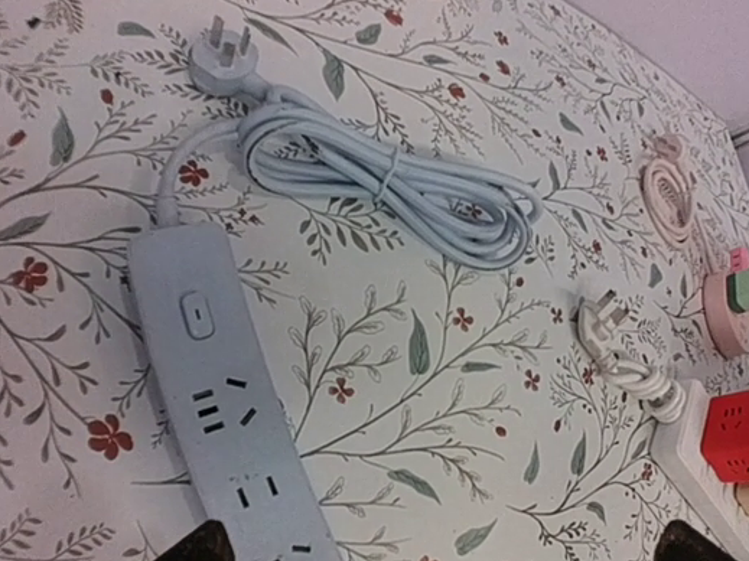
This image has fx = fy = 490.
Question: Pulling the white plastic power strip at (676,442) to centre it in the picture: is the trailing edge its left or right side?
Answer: Right.

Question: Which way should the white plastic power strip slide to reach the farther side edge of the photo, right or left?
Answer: Left.

